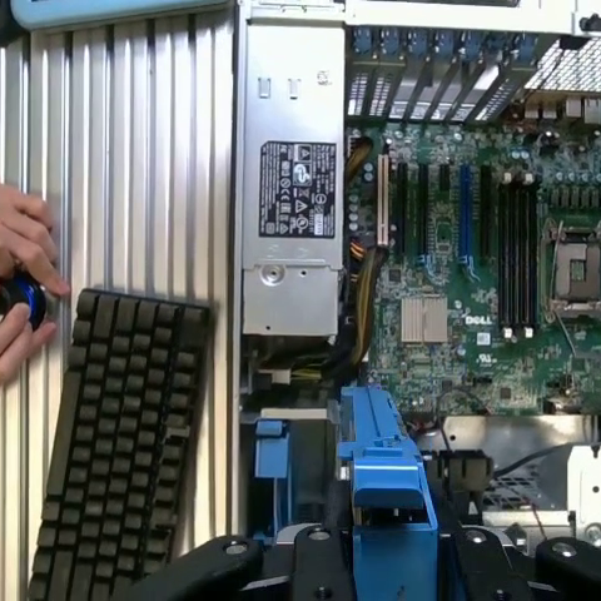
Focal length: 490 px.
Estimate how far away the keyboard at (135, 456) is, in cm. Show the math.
Real size ≈ 12.3 cm
Endpoints: (54, 443), (185, 464)
Size in the image = √((185 - 54)² + (464 - 443)²) = 133 px
Distance from the camera = focal length · real size / size in the image = 490 · 12.3 / 133 = 45.3 cm
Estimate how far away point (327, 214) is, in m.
0.328
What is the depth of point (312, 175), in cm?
32.8
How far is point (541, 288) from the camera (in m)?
0.485
